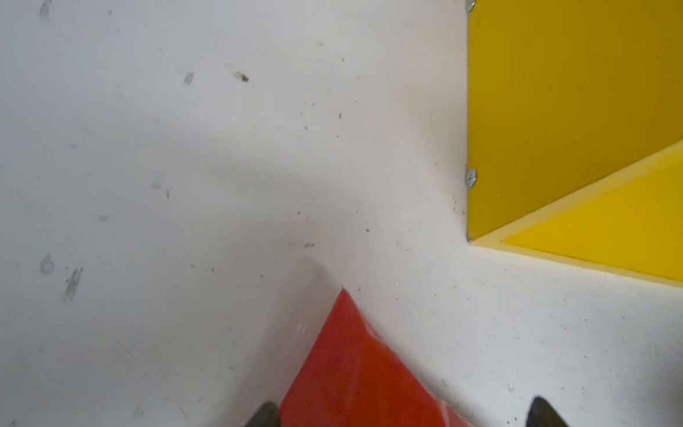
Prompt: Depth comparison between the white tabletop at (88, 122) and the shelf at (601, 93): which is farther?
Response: white tabletop

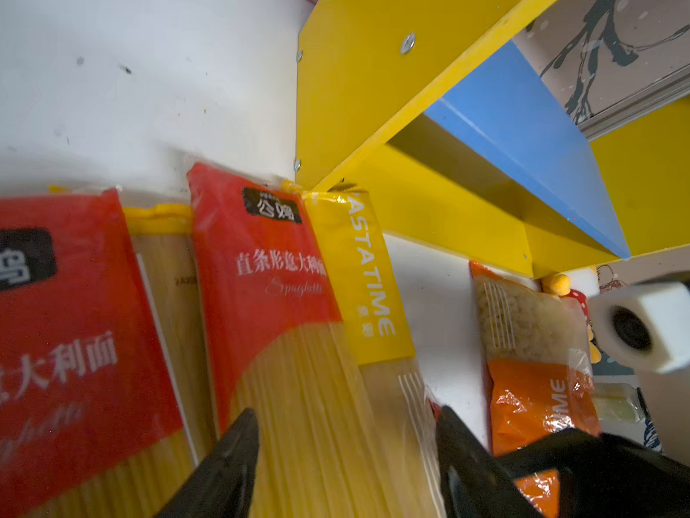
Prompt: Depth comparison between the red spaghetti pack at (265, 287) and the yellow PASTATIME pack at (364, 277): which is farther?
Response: yellow PASTATIME pack

